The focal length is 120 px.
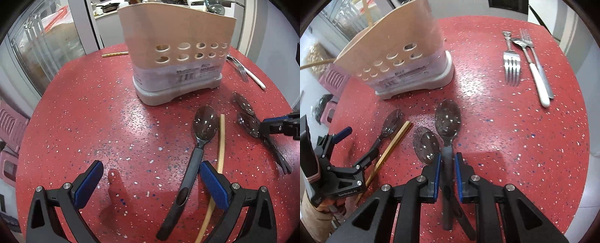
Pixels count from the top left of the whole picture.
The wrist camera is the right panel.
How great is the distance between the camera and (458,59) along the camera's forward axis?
18.1cm

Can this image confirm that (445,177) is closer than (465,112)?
Yes

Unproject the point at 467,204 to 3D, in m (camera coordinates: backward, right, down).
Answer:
(-0.112, 0.024, 0.090)

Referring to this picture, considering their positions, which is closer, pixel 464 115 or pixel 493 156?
pixel 493 156

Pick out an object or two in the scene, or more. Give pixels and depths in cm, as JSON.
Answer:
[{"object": "smoky translucent spoon", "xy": [447, 119], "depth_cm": 13.6}, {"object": "forks", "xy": [512, 67], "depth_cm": 13.4}, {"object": "red speckled table", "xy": [515, 140], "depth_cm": 11.9}]

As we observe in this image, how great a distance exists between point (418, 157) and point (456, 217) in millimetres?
87

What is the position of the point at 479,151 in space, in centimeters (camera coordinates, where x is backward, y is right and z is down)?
(-12.8, 3.8, 2.8)

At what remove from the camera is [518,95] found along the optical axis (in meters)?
0.133

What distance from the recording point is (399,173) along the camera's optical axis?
147mm

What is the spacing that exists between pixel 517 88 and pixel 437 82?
11.7 cm

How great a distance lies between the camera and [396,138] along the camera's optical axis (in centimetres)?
15.7

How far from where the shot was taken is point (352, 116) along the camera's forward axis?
0.756 ft

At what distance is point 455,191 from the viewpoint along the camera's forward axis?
0.119m

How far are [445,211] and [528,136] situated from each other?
0.133 m

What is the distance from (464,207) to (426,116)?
0.132 metres

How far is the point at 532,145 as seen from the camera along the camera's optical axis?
11.0 cm

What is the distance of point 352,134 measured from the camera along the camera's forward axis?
0.208 metres
